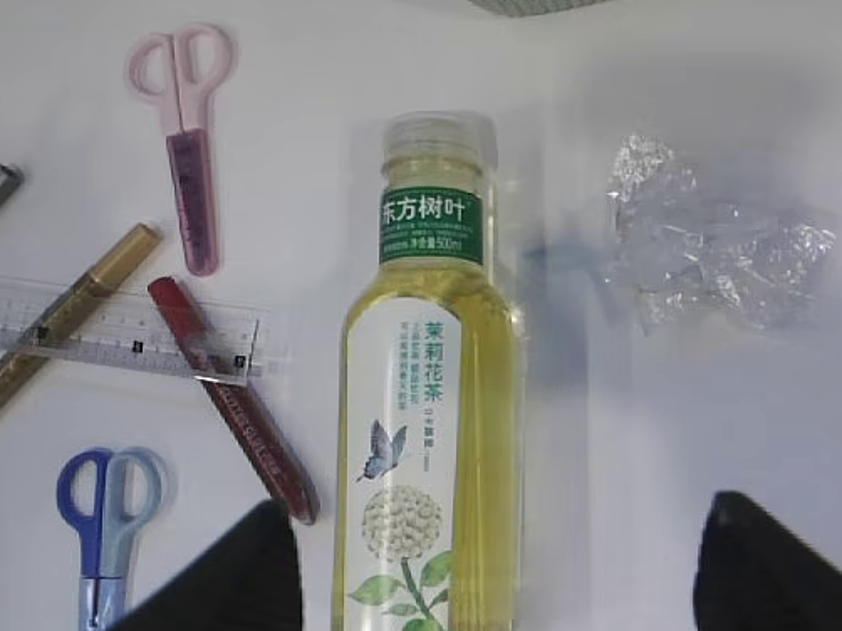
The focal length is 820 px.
- how far ahead of the gripper tips is the ruler at [126, 334] along its axis
[inches] Format: JSON
- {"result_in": 9.9}
- Which horizontal and vertical shift centers the end effector on the pink scissors at [183, 99], in inches? Format: JSON Use signs: + is right and down.
- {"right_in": -5.6, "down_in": -0.6}
- Need depth of the pink scissors at [183, 99] from the camera. [inches] Format: JSON
- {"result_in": 15.6}
